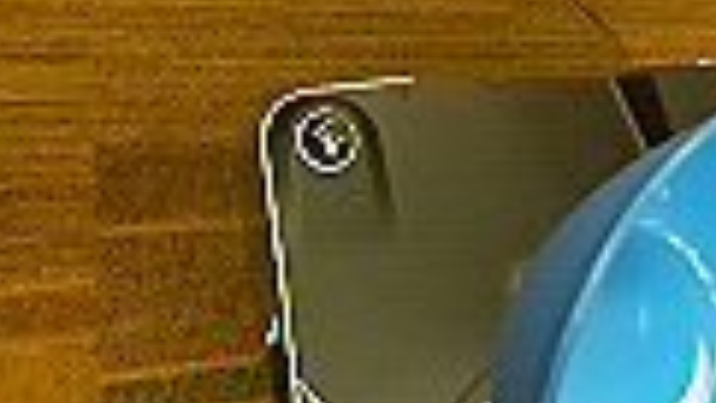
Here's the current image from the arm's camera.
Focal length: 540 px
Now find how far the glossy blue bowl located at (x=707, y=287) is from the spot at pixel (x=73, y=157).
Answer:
28.8 inches
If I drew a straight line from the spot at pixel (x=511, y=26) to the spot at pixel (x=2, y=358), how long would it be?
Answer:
33.5 inches
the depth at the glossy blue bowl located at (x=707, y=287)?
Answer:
6.8 inches
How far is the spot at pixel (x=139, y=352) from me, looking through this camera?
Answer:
26.9 inches
